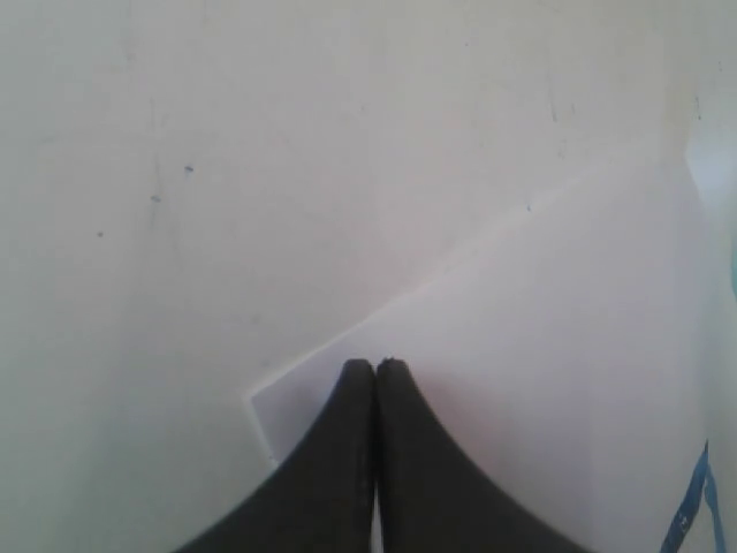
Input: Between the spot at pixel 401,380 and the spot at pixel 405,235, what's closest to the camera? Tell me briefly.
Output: The spot at pixel 401,380 is nearer.
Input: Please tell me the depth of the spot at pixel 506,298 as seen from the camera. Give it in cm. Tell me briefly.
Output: Approximately 14.8 centimeters.
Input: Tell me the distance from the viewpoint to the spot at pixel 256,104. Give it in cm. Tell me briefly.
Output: The depth is 10.6 centimeters.
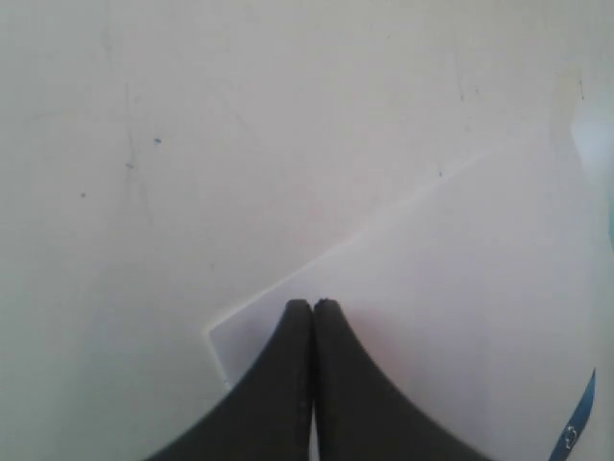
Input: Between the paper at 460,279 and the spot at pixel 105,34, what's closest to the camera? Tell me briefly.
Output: The spot at pixel 105,34 is nearer.
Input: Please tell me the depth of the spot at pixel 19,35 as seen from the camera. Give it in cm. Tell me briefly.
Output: Approximately 8.5 centimeters.
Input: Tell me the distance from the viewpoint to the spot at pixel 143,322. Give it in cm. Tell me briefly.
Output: The depth is 9.5 centimeters.
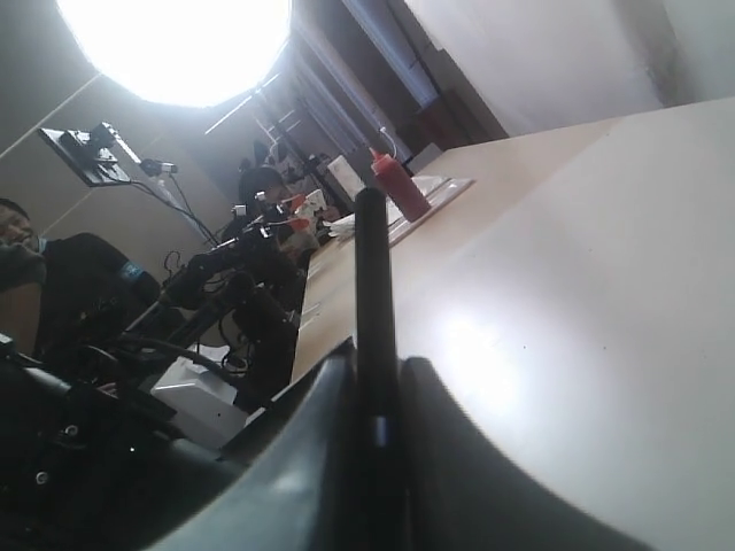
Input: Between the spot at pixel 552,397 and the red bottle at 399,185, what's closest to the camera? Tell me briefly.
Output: The spot at pixel 552,397 is nearer.
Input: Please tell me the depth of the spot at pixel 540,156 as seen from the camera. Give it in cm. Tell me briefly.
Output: Approximately 103.9 centimeters.
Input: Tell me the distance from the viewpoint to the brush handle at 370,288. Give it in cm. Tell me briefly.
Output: The depth is 11.6 centimeters.
